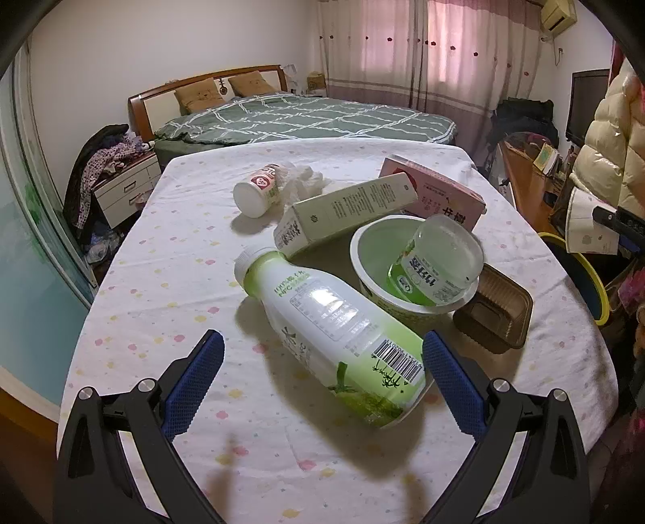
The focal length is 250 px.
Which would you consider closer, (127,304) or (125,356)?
(125,356)

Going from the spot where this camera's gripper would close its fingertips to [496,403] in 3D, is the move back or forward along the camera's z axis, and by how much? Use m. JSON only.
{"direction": "back", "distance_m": 0.076}

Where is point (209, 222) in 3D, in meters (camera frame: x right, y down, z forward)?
(-0.137, -0.053, 0.282)

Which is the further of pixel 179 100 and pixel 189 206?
pixel 179 100

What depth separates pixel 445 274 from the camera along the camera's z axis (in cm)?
12.6

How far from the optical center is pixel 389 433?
0.124 meters

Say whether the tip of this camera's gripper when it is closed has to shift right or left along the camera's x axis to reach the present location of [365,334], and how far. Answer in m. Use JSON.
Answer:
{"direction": "right", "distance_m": 0.023}

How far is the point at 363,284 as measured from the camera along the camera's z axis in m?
0.162

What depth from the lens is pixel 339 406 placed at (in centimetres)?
14.0

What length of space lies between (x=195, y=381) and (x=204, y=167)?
16.38 inches

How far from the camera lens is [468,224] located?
0.238 meters

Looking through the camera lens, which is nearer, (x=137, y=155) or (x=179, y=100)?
(x=137, y=155)

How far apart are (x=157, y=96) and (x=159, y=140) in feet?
1.584

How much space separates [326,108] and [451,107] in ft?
5.217

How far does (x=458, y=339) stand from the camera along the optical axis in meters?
0.170

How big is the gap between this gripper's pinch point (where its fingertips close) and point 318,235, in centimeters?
6.7

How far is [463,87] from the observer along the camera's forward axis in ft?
6.284

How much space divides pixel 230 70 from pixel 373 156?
261.3 centimetres

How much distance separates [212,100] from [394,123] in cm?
165.2

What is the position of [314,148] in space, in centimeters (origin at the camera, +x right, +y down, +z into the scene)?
(-1.0, -21.2, 41.4)

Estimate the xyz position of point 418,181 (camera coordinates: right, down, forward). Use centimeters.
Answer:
(10.5, -9.0, 24.0)

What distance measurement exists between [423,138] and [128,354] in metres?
1.452

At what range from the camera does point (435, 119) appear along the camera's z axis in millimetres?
1654

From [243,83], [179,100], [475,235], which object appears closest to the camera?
[475,235]

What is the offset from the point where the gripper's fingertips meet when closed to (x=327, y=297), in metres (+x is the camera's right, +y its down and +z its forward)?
(0.005, -0.017, 0.008)

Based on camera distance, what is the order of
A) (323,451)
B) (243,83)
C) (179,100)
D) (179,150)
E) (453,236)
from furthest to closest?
(243,83), (179,100), (179,150), (453,236), (323,451)

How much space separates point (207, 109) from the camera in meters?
1.678
